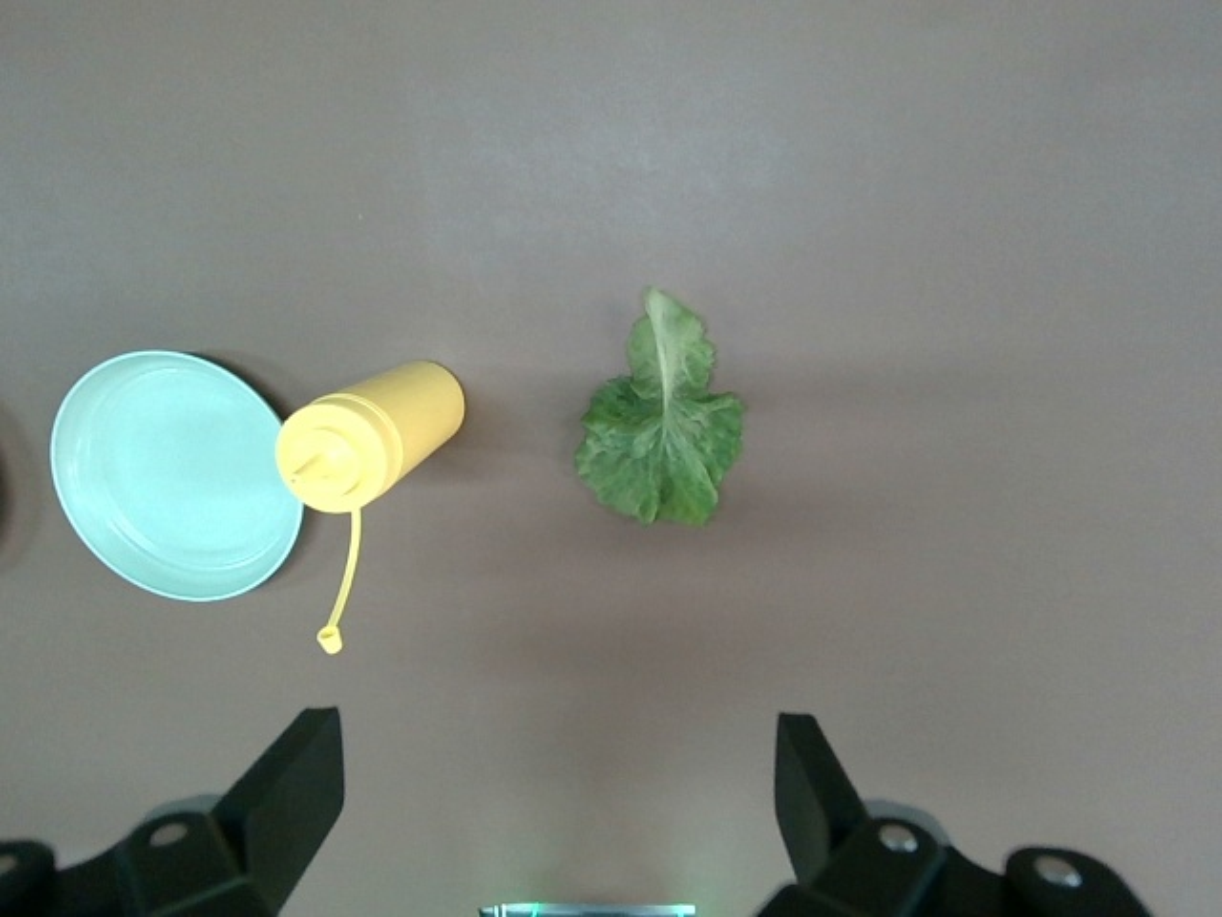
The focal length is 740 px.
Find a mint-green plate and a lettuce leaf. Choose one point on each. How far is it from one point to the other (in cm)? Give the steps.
Mint-green plate: pixel (172, 488), depth ~ 58.2 cm
Lettuce leaf: pixel (659, 447), depth ~ 53.7 cm
Gap across the image ~ 38.4 cm
Depth gap = 58.2 - 53.7 = 4.5 cm
Straight-line distance = sqrt(gap across the image**2 + depth gap**2) = sqrt(38.4**2 + 4.5**2) = 38.7 cm
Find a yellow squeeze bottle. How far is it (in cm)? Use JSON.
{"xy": [354, 440], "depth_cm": 39.2}
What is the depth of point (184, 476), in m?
0.579
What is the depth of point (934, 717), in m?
0.594
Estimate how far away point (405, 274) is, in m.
0.531
